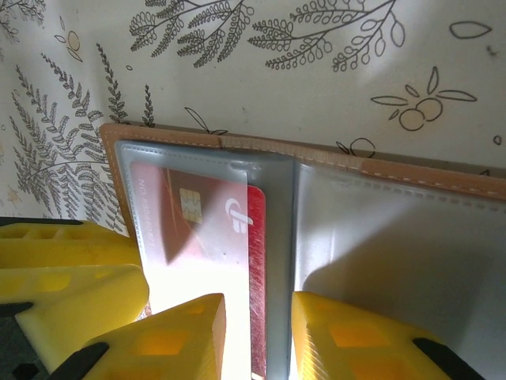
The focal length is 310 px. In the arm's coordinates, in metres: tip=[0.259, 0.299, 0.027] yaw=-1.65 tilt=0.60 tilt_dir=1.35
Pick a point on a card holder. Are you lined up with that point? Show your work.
Card holder: pixel (398, 241)
Going straight down, the gripper lands at: (267, 298)
Gap right in the image: about 0.033 m
Gap up in the image: about 0.028 m
Image right, in the arm's axes = (cos(yaw), sin(yaw)) = (cos(-1.65), sin(-1.65)) = (-0.079, -0.997)
Image up, in the arm's axes = (-sin(yaw), cos(yaw)) = (0.997, -0.079)
Move = gap right * image right + gap up * image up = 0.033 * (-0.079, -0.997) + 0.028 * (0.997, -0.079) = (0.025, -0.035) m
New position = tip + move = (0.259, 0.299) + (0.025, -0.035) = (0.284, 0.264) m
Length of the move = sqrt(0.025^2 + (-0.035)^2) = 0.043 m
Lined up (within 0.02 m)? 0.043 >= 0.02, so no
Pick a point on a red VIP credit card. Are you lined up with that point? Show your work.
Red VIP credit card: pixel (201, 225)
Going straight down, the gripper lands at: (267, 298)
Gap right in the image: about -0.024 m
Gap up in the image: about 0.020 m
Image right, in the arm's axes = (cos(yaw), sin(yaw)) = (cos(-1.65), sin(-1.65)) = (-0.079, -0.997)
Image up, in the arm's axes = (-sin(yaw), cos(yaw)) = (0.997, -0.079)
Move = gap right * image right + gap up * image up = -0.024 * (-0.079, -0.997) + 0.020 * (0.997, -0.079) = (0.022, 0.022) m
New position = tip + move = (0.259, 0.299) + (0.022, 0.022) = (0.281, 0.321) m
Length of the move = sqrt(0.022^2 + 0.022^2) = 0.031 m
Lined up (within 0.02 m)? 0.031 >= 0.02, so no
